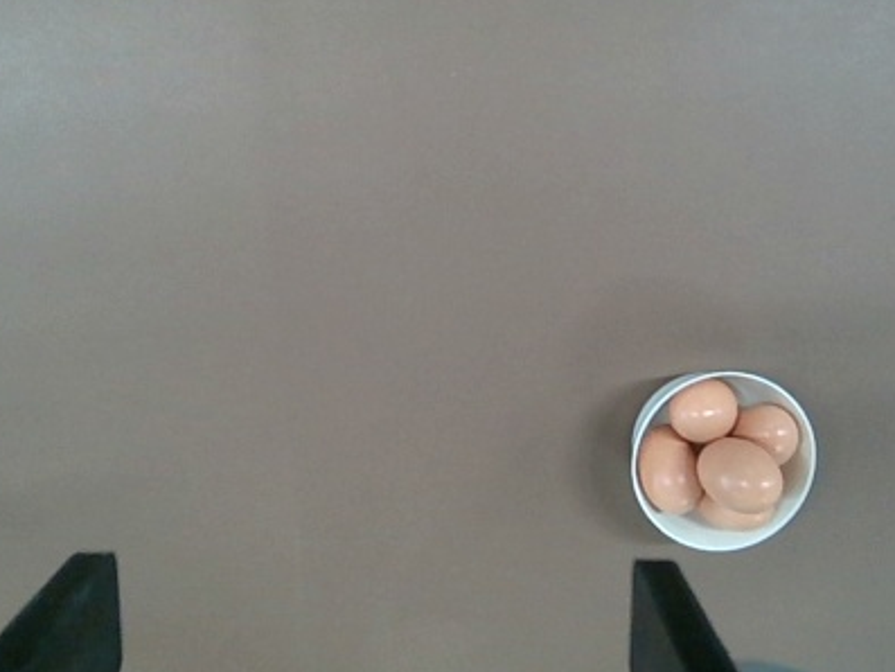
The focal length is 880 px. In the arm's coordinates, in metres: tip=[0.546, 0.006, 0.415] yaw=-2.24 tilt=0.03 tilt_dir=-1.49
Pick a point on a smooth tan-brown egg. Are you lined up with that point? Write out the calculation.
Smooth tan-brown egg: at (668, 461)
Spot straight below the gripper: (406, 290)
Error right in the picture ≈ 0.165 m
Error up in the picture ≈ -0.108 m
Picture right, in the arm's axes = (cos(yaw), sin(yaw)) = (cos(-2.24), sin(-2.24)) = (-0.620, -0.784)
Picture up, in the arm's axes = (-sin(yaw), cos(yaw)) = (0.784, -0.620)
Move = error right × picture right + error up × picture up = 0.165 × (-0.620, -0.784) + (-0.108) × (0.784, -0.620) = (-0.187, -0.062) m
Goal = tip + move = (0.546, 0.006) + (-0.187, -0.062) = (0.359, -0.056) m
Length of the move = √((-0.187)² + (-0.062)²) = 0.197 m
Lined up (within 0.02 m)? 0.197 ≥ 0.02, so no
